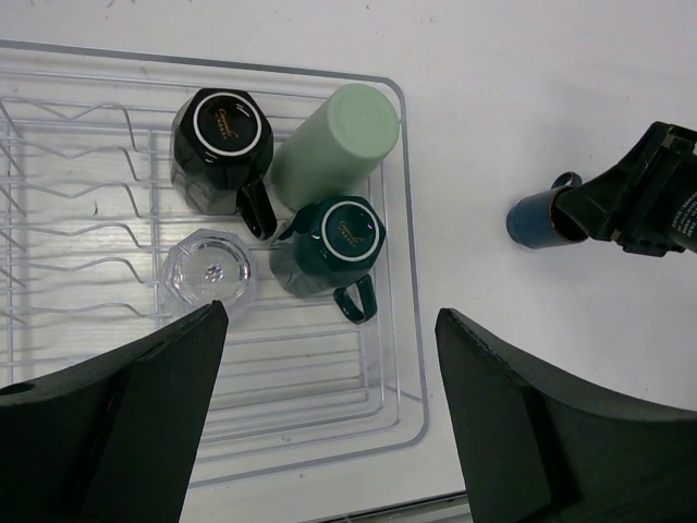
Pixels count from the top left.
Q: Suppose a robot must pull the black mug at x=221, y=147, not push it, so it lines up with the image centre. Which side of the black mug at x=221, y=147 should the gripper hold, left or right?
A: Right
Q: Turn the image a quarter turn anticlockwise: which of the mint green tumbler or the dark green mug at x=327, y=242 is then nearer the left-hand edge?
A: The mint green tumbler
Q: To get the black mug at x=221, y=147 out of the picture by the longest sideways route, do I slide it right or left?
A: Right
